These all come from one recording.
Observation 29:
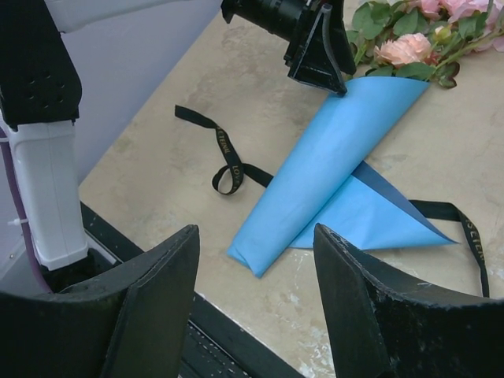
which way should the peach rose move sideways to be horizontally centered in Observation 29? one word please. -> left
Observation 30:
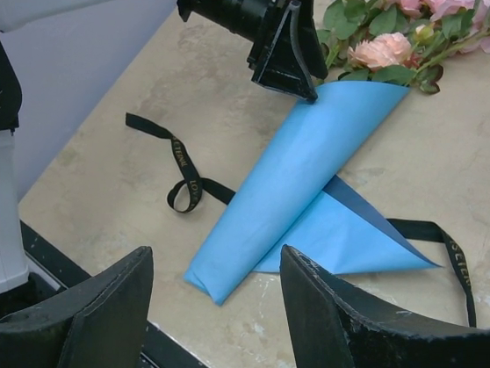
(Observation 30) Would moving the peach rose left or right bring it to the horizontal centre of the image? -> left
